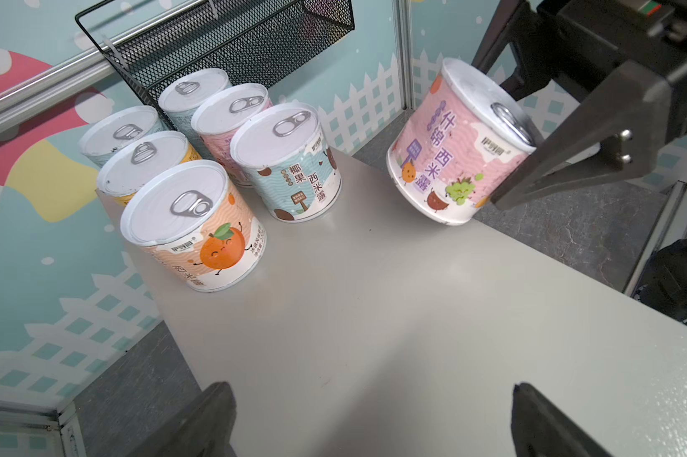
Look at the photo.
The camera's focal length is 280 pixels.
Operator: Tell me the along-axis distance from the gripper's tips to the pink can seen at <449, 147>. A rough figure will do.
Robot: Around 9 cm
Operator: How should I move — left/right, up/down — so the gripper aims at the pink can seen at <449, 147>? A rough figure will do.
Robot: 5 cm to the right / 6 cm up
